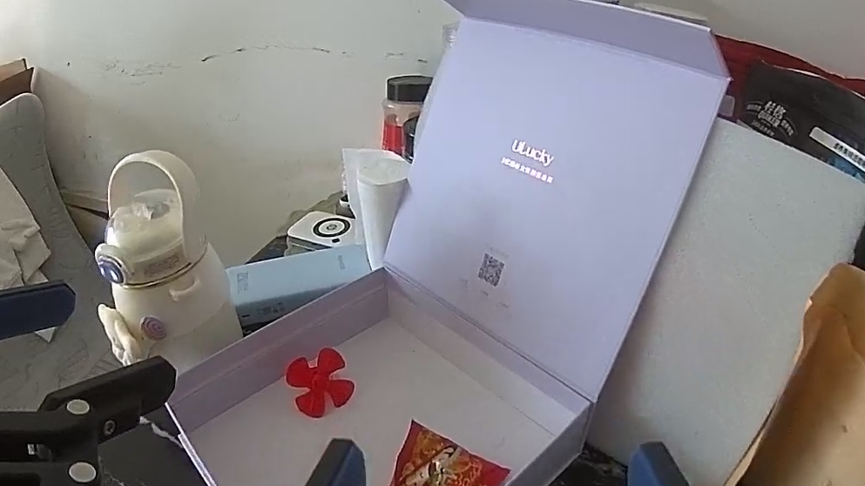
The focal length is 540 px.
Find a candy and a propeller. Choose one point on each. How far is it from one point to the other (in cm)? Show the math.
Candy: pixel (447, 469), depth ≈ 33.7 cm
Propeller: pixel (320, 381), depth ≈ 39.5 cm
Difference across the image ≈ 11.3 cm
Depth difference = 39.5 - 33.7 = 5.8 cm
Straight-line distance = sqrt(difference across the image^2 + depth difference^2) = sqrt(11.3^2 + 5.8^2) = 12.7 cm
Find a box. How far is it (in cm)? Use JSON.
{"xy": [290, 334], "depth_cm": 41.2}
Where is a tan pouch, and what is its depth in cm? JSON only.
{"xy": [863, 403], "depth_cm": 24.1}
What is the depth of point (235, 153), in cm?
70.6
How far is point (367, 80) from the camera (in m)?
0.581
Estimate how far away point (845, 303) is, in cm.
25.5
